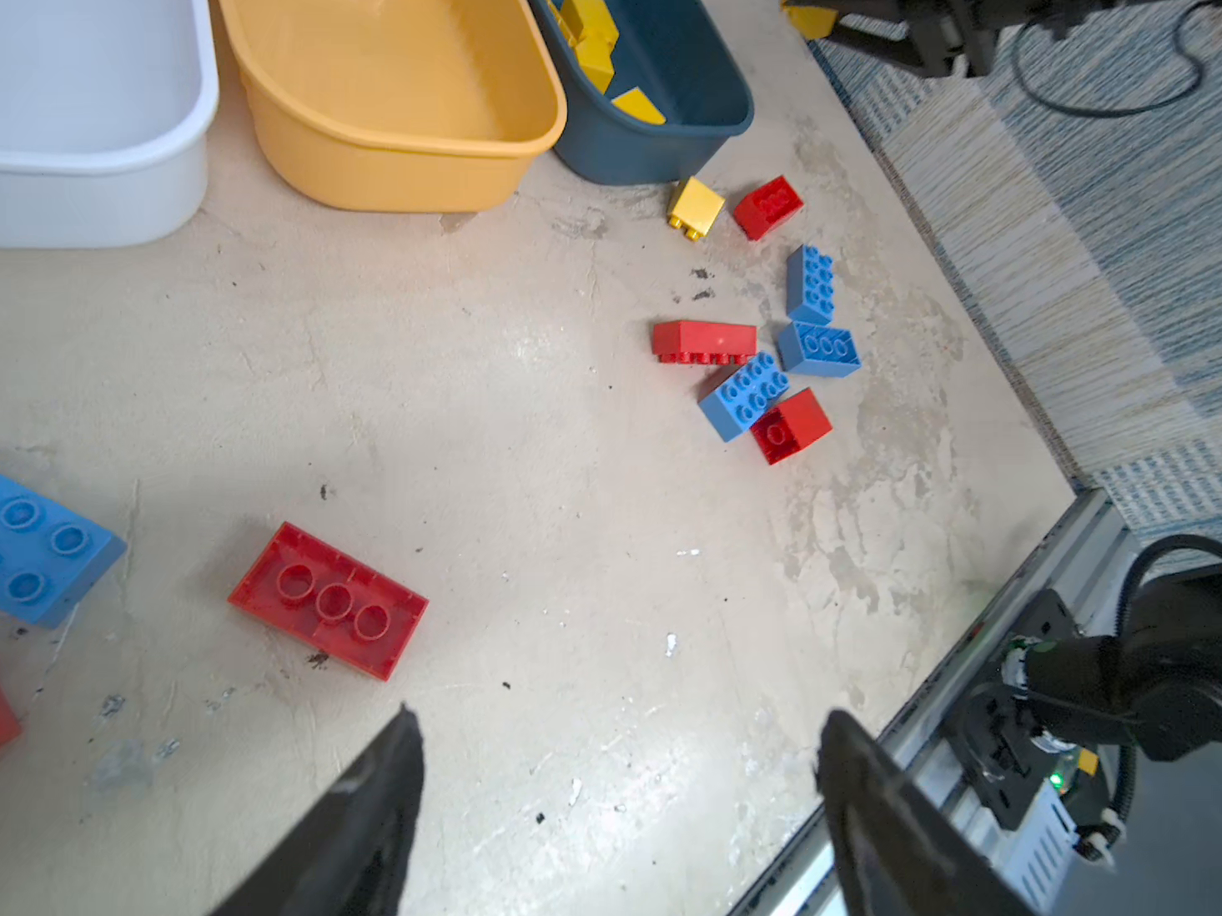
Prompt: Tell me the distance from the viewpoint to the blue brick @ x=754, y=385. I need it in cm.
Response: 37.9

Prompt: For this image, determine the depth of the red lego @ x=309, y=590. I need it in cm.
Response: 21.6

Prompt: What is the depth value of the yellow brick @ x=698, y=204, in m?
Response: 0.419

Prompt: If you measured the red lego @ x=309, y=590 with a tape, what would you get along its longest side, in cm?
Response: 6.4

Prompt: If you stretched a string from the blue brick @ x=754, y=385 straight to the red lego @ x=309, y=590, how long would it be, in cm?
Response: 27.8

